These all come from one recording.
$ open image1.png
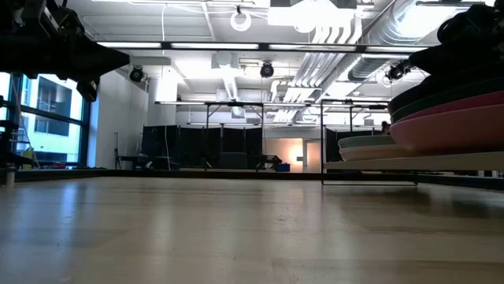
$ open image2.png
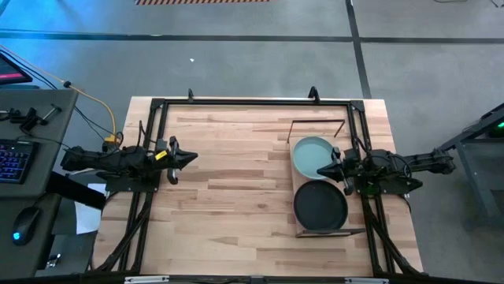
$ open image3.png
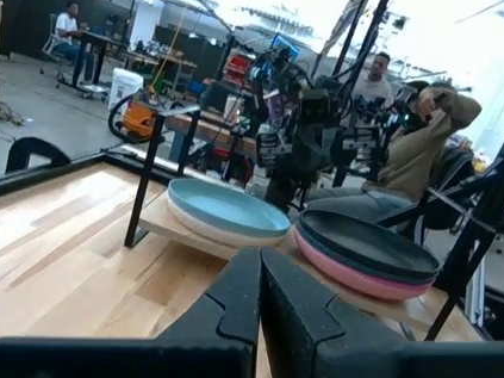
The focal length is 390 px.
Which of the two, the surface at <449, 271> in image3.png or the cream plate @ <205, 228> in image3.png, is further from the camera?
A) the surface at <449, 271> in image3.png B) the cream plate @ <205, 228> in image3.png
A
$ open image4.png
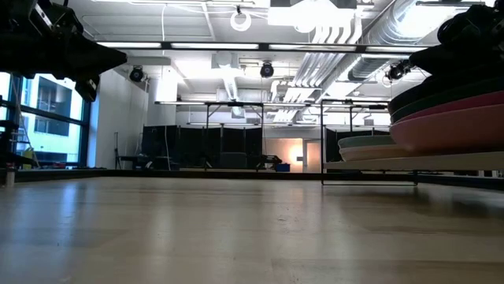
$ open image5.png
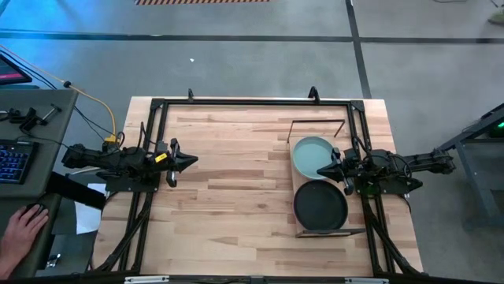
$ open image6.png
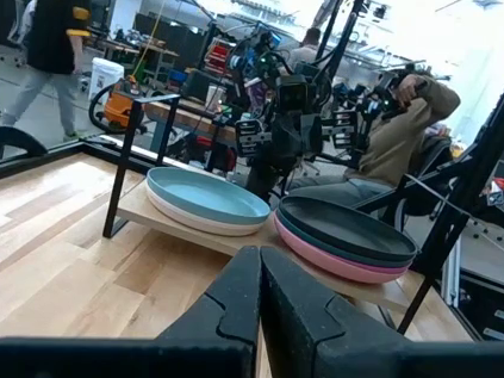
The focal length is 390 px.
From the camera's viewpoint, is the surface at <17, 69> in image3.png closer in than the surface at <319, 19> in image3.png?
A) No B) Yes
A
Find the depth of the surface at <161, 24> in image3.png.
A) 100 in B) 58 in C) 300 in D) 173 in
D
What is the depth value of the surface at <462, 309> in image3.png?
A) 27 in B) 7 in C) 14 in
A
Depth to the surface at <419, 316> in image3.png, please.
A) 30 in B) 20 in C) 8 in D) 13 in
B
